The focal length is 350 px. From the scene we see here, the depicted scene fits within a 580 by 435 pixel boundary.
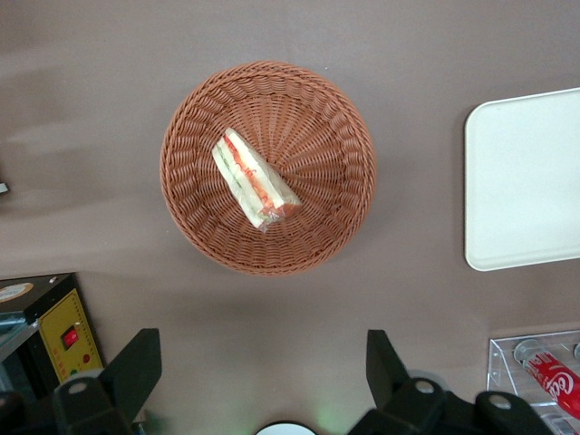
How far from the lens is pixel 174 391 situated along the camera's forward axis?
0.66 meters

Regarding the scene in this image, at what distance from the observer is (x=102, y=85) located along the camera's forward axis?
491 millimetres

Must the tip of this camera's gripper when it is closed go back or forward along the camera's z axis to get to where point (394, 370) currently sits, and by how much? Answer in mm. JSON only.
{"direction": "back", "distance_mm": 49}

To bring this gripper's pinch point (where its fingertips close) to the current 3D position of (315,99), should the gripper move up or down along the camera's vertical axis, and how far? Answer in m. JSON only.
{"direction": "up", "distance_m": 0.215}

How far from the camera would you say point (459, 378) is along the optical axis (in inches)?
25.48

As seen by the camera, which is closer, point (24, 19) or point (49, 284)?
point (24, 19)

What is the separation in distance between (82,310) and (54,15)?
17.25 inches

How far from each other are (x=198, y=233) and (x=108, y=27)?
0.30 meters

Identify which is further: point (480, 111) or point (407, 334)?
point (407, 334)

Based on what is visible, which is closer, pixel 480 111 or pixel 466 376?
pixel 480 111

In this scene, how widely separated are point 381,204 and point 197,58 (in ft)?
1.11

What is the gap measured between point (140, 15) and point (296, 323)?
20.41 inches

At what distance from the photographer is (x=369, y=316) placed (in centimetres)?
60.8

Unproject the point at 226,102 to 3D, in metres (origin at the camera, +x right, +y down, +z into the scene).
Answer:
(-0.091, -0.163, 0.479)

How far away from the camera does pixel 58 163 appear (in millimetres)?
524

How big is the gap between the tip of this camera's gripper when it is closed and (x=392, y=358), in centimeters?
6.4

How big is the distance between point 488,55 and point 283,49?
0.28 meters

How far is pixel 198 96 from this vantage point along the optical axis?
1.443 ft

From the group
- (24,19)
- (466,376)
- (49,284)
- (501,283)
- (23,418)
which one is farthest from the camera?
(466,376)

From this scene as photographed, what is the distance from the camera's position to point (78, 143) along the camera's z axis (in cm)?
51.5

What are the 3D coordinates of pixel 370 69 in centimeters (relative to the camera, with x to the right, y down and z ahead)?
(10.8, -21.2, 48.6)

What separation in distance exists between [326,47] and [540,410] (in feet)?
2.42

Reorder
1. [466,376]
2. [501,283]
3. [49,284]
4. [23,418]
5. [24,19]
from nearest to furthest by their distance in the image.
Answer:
1. [23,418]
2. [24,19]
3. [49,284]
4. [501,283]
5. [466,376]

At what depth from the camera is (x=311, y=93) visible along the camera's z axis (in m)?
0.46

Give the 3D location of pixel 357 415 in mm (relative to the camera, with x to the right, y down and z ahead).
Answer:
(126, 373, 675)

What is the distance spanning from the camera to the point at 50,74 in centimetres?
48.6

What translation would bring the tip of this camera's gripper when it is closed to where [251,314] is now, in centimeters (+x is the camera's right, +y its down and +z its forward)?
(-5.9, 10.6, 44.3)
